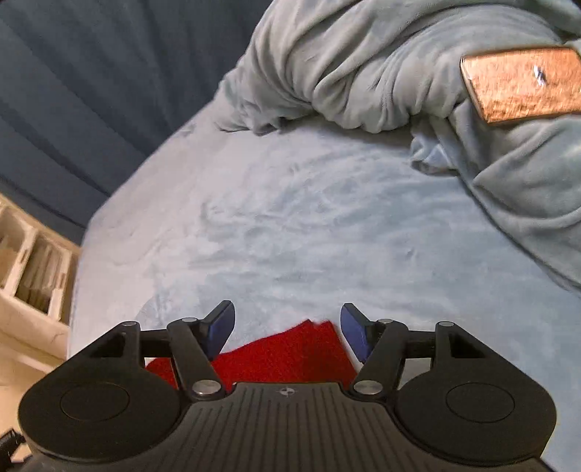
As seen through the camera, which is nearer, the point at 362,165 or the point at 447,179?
the point at 447,179

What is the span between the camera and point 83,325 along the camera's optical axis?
0.617 m

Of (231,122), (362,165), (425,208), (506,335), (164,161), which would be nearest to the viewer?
(506,335)

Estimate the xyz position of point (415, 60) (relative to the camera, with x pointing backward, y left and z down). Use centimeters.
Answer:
(-23.4, -13.7, -19.4)

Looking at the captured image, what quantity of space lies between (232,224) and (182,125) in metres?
0.791

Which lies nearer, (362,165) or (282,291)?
(282,291)

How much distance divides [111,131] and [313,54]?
0.967 m

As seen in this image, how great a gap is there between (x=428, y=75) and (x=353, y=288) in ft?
0.844

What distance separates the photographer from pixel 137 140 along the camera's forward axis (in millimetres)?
987

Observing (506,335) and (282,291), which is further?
(282,291)

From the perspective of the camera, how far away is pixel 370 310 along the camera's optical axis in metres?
0.288

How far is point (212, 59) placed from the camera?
0.899 m

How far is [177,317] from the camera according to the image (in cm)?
43.3

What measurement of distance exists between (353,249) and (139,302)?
0.461 meters

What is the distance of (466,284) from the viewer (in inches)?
9.62

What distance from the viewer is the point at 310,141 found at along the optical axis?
0.520 metres

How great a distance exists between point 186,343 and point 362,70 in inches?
14.45

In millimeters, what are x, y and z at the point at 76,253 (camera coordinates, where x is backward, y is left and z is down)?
(-1096, 1102, 83)

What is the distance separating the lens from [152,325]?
457 millimetres

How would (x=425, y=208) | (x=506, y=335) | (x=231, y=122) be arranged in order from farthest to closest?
(x=231, y=122), (x=425, y=208), (x=506, y=335)

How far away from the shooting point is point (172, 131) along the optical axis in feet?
3.399

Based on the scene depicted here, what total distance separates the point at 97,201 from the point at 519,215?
1402 millimetres

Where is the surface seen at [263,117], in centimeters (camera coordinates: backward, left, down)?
(-58.4, 6.0, -27.1)
